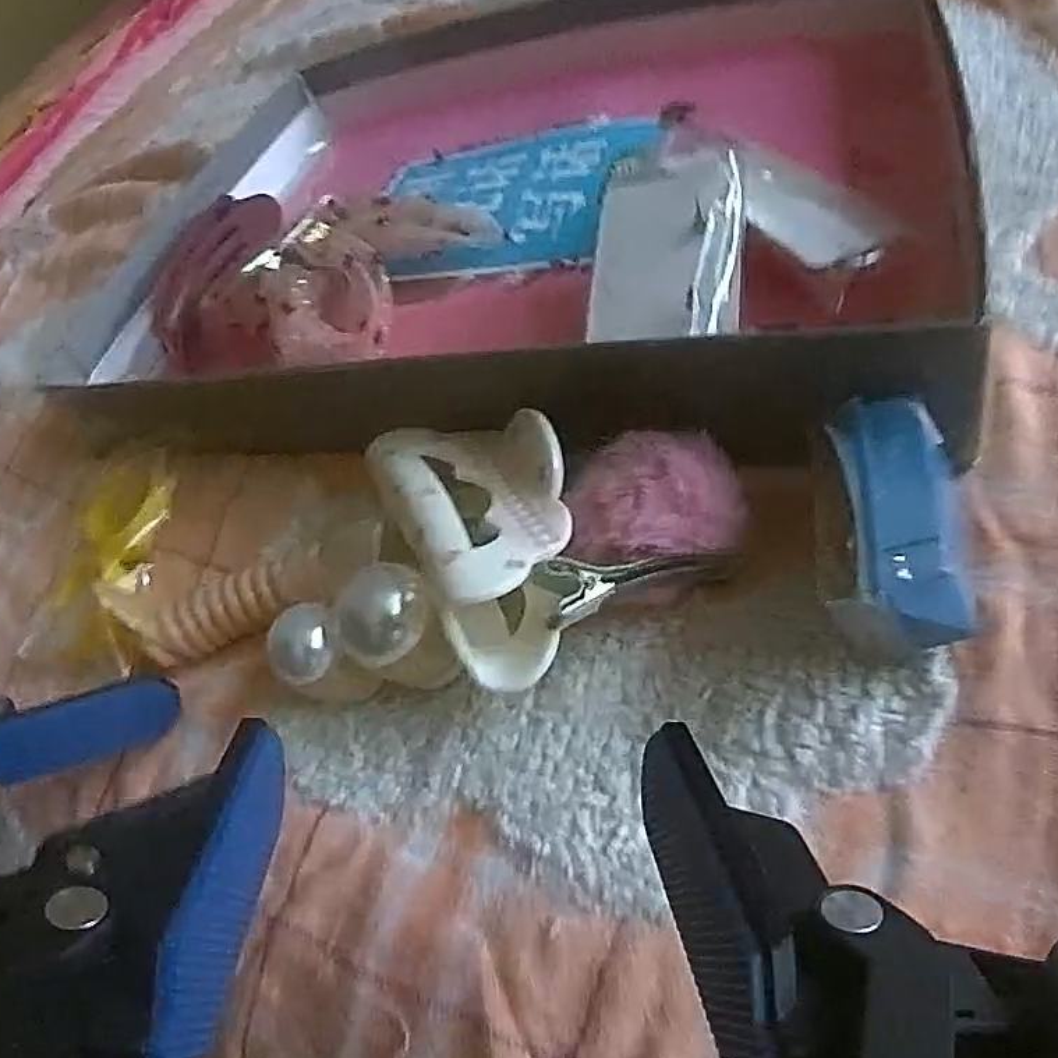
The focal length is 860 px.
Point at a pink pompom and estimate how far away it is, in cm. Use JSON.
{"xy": [651, 492], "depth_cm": 16.8}
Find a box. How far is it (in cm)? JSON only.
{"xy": [806, 59], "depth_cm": 27.4}
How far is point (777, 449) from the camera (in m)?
0.182
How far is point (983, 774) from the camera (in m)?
0.132
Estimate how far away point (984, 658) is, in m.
0.143
